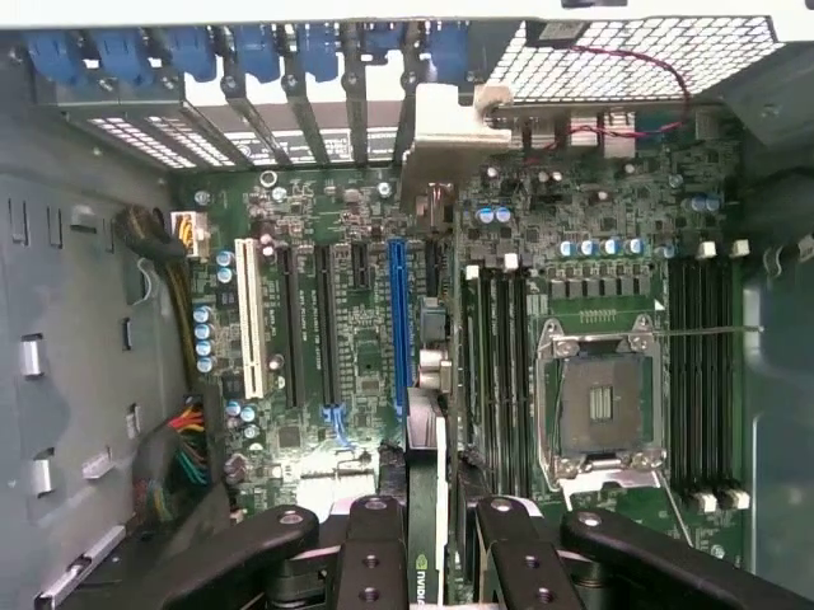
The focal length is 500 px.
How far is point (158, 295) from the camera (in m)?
0.254
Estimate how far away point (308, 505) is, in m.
0.285
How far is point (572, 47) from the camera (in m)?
0.172
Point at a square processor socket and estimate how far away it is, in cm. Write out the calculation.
Pixel: (600, 422)
Endpoints: (601, 453), (602, 358)
Size in the image = √((602 - 601)² + (453 - 358)²) = 95 px
True size ≈ 5.7 cm
Depth = focal length · true size / size in the image = 500 · 5.7 / 95 = 30.0 cm
